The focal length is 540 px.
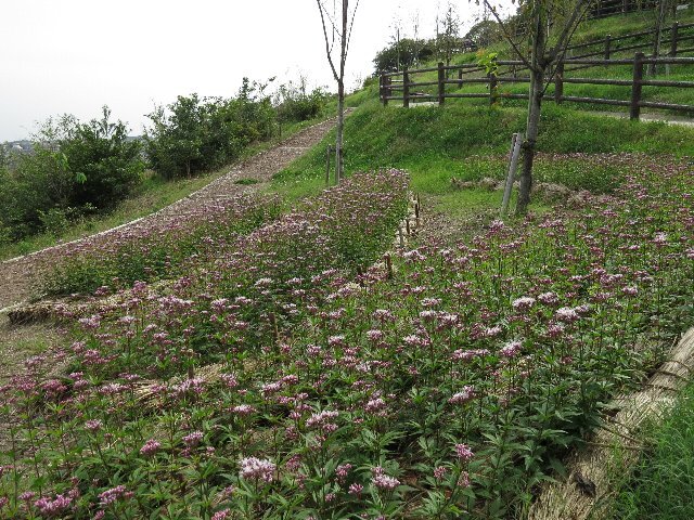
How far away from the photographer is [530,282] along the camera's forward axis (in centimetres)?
582

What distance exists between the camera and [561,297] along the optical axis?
5281 millimetres

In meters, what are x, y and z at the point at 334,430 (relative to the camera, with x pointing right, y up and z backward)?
(-0.08, -1.11, -3.54)

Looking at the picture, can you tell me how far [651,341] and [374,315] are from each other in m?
2.39

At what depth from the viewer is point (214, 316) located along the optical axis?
5.68m

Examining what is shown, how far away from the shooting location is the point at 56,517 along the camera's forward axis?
12.0 feet

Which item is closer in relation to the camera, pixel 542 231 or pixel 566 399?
pixel 566 399

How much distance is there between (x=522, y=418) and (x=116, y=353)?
4.70 metres

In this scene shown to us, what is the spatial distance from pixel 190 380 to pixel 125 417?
1.56 metres

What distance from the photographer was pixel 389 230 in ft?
32.1

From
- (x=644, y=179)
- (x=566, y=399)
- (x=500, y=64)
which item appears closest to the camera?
(x=566, y=399)

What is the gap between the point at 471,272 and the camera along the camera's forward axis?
645 centimetres

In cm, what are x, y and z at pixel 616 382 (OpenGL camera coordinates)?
(201, -92, -404)

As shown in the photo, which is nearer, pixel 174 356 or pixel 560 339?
pixel 560 339

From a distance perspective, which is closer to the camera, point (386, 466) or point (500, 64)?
point (386, 466)

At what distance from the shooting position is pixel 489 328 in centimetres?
445

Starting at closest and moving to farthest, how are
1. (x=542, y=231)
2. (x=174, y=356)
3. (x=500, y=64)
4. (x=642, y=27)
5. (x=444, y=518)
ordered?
(x=444, y=518) → (x=174, y=356) → (x=542, y=231) → (x=500, y=64) → (x=642, y=27)

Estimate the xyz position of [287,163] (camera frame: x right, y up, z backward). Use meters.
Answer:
(-2.71, 4.46, -24.92)

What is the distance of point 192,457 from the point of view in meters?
3.51

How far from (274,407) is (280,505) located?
4.51ft

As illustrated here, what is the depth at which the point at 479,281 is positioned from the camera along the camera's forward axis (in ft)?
19.9

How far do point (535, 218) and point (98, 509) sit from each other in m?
7.11

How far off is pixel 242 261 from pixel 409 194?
6.82 metres
